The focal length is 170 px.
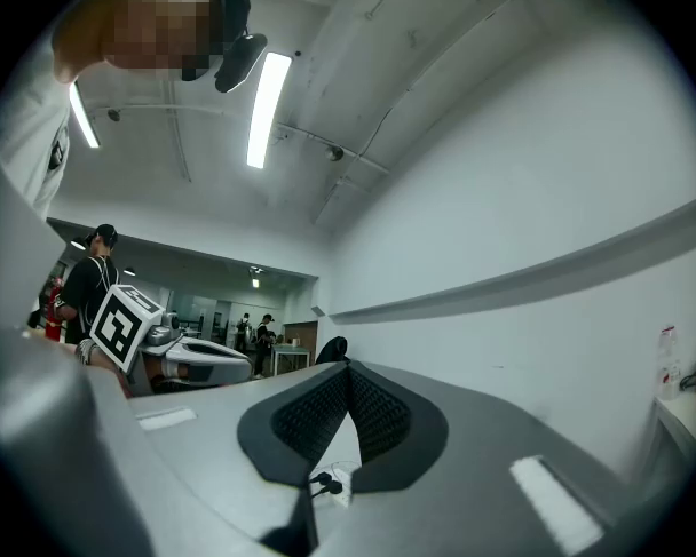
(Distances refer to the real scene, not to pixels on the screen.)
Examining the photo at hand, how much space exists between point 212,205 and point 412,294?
333.2 centimetres

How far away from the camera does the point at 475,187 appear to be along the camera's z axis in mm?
901

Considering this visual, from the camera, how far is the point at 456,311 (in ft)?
3.558

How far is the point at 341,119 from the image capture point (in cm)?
140.8

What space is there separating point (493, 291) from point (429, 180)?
1059 mm

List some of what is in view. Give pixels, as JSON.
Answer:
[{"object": "strip", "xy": [330, 483]}]

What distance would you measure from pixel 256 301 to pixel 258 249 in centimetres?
328.7

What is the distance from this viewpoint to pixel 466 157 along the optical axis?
963mm

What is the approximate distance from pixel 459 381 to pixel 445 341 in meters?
0.298

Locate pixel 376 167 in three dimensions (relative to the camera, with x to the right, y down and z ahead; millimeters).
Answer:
(329, -1337, 1833)

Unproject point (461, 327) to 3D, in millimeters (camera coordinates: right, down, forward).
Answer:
(780, 341, 1020)

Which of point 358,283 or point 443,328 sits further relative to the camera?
point 358,283

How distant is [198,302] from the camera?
4626 mm

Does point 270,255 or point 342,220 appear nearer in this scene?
point 270,255

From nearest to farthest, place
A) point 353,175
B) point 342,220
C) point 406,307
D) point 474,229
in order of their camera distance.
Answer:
point 474,229 < point 406,307 < point 353,175 < point 342,220

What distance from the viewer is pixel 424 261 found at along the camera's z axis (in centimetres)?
124.9

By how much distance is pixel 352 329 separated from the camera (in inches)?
92.49

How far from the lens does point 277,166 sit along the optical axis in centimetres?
204.0
